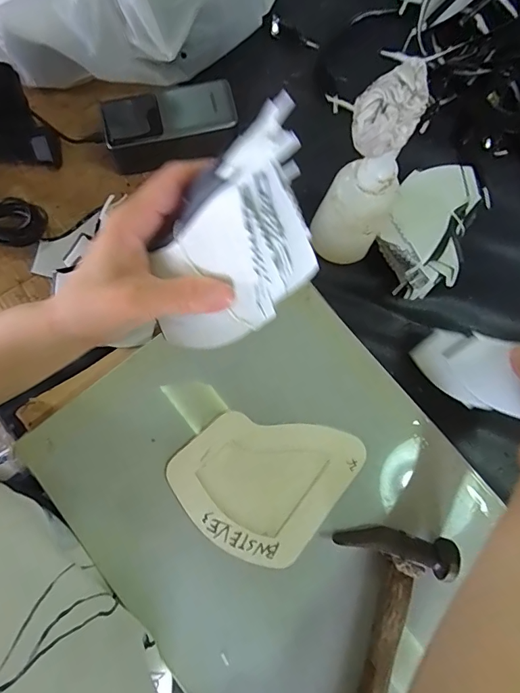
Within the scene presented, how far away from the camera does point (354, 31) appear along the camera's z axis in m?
0.50

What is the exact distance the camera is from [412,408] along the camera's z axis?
14.91 inches

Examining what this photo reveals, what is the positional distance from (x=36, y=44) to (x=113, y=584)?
489 millimetres

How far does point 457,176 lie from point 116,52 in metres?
0.35

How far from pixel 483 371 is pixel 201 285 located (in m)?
0.27

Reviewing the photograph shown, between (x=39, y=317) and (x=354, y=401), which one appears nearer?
(x=39, y=317)

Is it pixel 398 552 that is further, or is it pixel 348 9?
pixel 348 9

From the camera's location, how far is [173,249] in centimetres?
24.2

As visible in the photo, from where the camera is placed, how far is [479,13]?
0.48 metres

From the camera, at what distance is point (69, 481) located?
0.33 metres

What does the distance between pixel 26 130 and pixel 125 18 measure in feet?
0.47

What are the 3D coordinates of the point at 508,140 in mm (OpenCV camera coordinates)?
(267, -223, 485)

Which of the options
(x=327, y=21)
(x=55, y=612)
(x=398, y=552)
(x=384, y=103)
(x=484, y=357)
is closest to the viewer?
(x=55, y=612)

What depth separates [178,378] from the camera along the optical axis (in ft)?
1.19

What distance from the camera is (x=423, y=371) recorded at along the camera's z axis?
411mm

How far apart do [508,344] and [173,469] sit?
0.30 metres

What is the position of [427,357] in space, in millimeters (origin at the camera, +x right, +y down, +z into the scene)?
(152, 11, 405)

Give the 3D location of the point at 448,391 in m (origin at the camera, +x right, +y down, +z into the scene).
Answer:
(0.168, 0.041, 0.397)

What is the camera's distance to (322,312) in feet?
1.26

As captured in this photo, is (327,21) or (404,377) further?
(327,21)

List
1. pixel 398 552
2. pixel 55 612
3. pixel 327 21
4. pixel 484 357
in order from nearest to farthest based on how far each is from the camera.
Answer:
pixel 55 612 → pixel 398 552 → pixel 484 357 → pixel 327 21

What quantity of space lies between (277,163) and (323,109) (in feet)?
1.01

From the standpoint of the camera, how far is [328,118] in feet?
1.56
